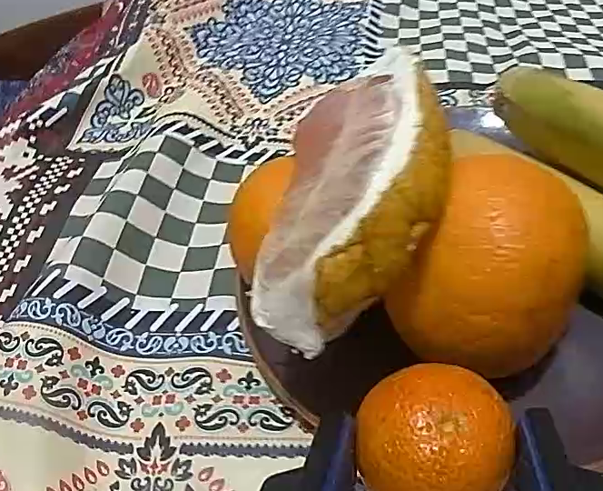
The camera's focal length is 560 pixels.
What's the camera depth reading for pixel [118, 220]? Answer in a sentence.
Pixel [118, 220] has a depth from the camera of 224 mm.

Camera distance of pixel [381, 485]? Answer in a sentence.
Pixel [381, 485] has a depth from the camera of 109 mm.

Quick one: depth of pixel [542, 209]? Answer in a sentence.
From where the picture was taken, pixel [542, 209] is about 137 mm away.

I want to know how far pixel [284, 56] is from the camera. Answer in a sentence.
The distance between the camera and pixel [284, 56] comes out to 348 mm.

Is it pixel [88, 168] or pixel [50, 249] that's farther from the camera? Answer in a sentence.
In terms of distance to the camera, between pixel [88, 168] and pixel [50, 249] the larger belongs to pixel [88, 168].

